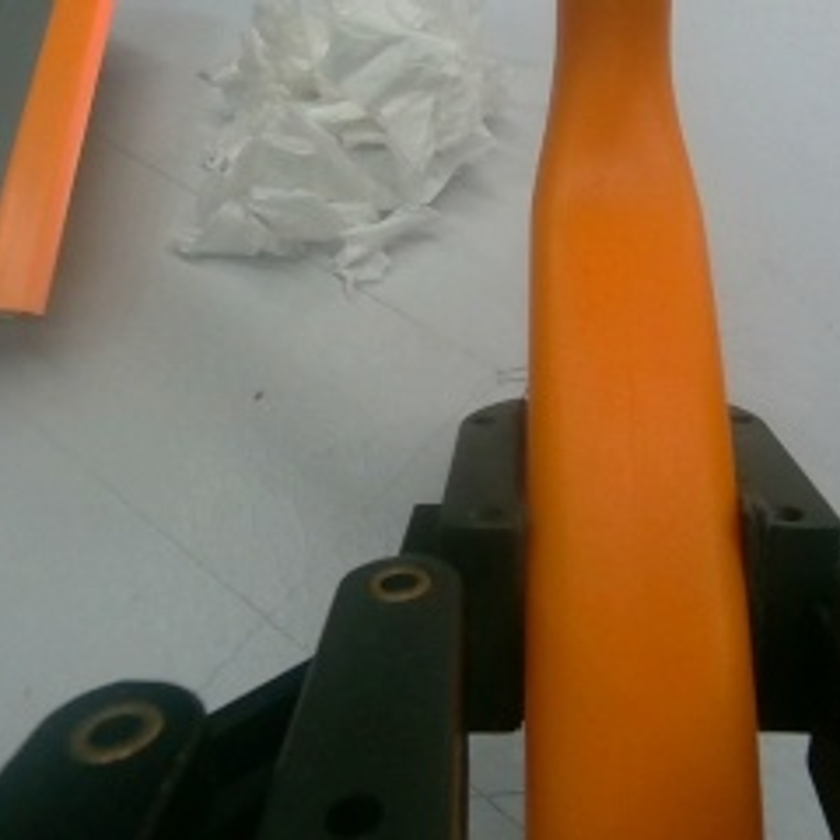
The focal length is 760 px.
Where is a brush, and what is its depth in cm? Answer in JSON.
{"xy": [628, 316], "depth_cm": 9.6}
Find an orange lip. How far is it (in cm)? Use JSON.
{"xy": [43, 159], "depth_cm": 21.1}
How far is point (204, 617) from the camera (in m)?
0.185
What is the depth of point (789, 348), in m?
0.230
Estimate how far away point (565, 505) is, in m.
0.083
